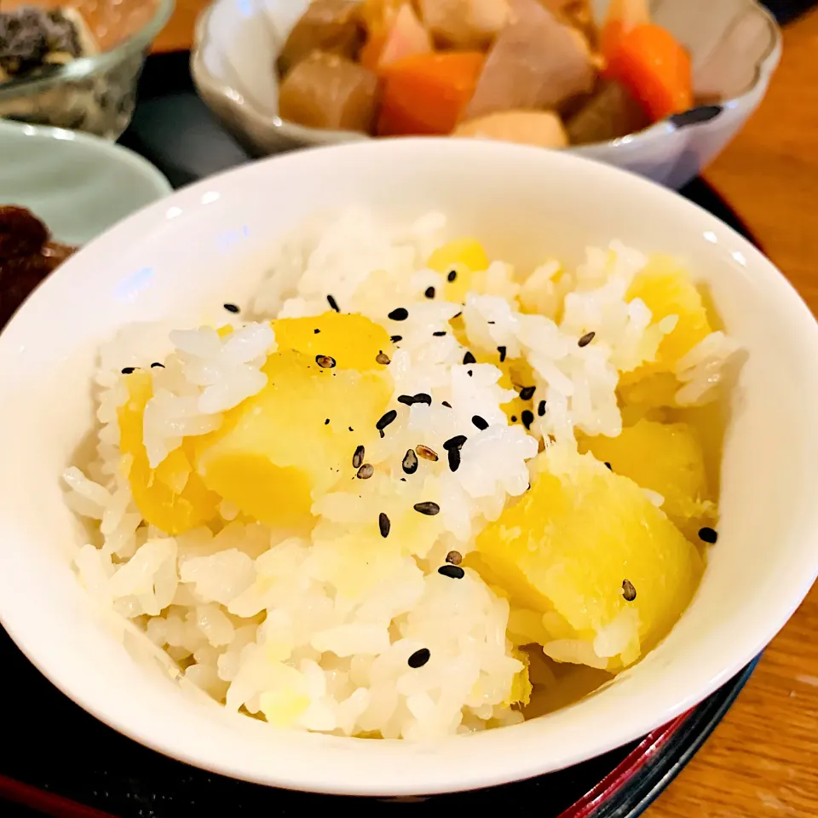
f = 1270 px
Q1. camera to the carrot slice seen at x=428, y=92 distance pls
In centimeters, please. Number only.
A1. 28.5

Q2. camera to the steamed white rice seen at x=314, y=584 distance pls
In centimeters, please. Number only.
A2. 18.3

Q3. camera to the braised root vegetable seen at x=518, y=128 distance pls
In centimeters, please. Number only.
A3. 27.0

Q4. What is the true 3D distance from the carrot slice seen at x=428, y=92 to the braised root vegetable seen at x=518, y=128? In centimeters, please. Number only.
A4. 2.6

Q5. To pick up the steamed white rice seen at x=314, y=584, how wide is it across? In centimeters, please. Number only.
A5. 9.1

